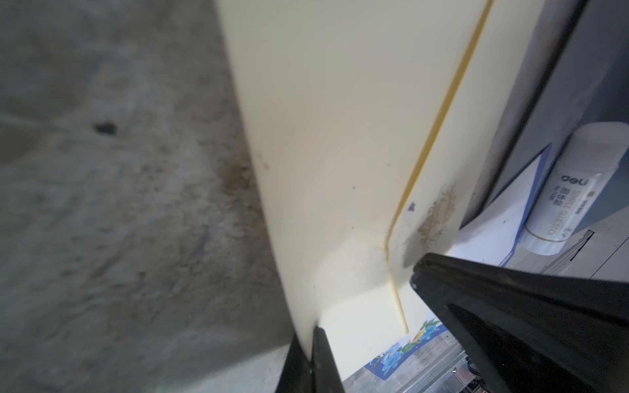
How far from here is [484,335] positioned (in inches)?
3.56

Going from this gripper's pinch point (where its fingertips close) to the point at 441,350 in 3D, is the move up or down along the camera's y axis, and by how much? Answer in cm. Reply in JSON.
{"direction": "down", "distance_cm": 10.5}

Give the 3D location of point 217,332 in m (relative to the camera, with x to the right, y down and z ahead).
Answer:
(-0.028, 0.037, 0.071)

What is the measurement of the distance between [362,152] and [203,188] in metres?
0.04

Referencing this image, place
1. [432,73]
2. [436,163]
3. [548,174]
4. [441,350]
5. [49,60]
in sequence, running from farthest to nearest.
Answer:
[441,350]
[548,174]
[436,163]
[432,73]
[49,60]

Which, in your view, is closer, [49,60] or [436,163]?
[49,60]

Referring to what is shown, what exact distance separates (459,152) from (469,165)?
0.01m

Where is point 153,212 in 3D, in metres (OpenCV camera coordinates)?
(-0.032, 0.001, 0.046)

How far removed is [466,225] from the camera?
0.400ft

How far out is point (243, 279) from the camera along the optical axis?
0.217 ft

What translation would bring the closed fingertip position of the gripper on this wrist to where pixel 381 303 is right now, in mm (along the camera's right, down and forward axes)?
(41, -5, 20)

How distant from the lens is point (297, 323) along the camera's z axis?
87 mm

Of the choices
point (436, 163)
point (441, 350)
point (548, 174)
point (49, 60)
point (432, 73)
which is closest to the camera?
point (49, 60)

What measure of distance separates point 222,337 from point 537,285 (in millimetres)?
106

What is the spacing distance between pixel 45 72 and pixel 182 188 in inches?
0.93

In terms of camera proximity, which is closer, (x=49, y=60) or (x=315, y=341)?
(x=49, y=60)

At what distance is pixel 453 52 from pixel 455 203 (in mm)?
63

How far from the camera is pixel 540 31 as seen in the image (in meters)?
0.07

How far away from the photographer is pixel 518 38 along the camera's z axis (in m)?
0.07

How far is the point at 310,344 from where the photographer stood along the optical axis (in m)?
0.08

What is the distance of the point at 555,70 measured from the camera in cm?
9.0

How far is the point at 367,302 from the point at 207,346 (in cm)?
7.2

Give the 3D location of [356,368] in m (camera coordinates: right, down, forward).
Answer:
(0.034, 0.097, 0.142)

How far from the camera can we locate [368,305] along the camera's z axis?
0.11 meters

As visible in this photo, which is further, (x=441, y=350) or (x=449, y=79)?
(x=441, y=350)

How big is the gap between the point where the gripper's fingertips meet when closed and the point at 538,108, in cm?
13.9

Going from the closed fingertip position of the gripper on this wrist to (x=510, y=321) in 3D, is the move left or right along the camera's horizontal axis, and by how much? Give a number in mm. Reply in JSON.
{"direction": "right", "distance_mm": 69}
